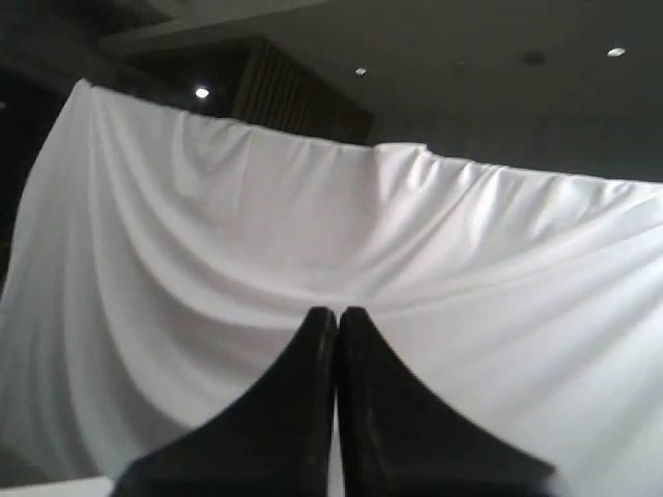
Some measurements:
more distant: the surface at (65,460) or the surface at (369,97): the surface at (369,97)
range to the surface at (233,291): 1.57 meters
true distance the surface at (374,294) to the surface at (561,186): 0.51 meters
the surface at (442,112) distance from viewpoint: 3.78 meters
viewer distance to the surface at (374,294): 1.30 meters
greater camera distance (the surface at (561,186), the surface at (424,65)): the surface at (424,65)
